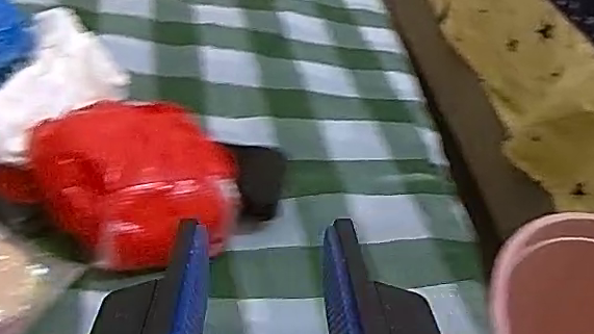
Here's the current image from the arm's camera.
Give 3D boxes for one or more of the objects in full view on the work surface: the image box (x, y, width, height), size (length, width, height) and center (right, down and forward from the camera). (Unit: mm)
red plastic bag: [29, 102, 208, 169]; [74, 59, 34]; [-61, 9, 243] mm

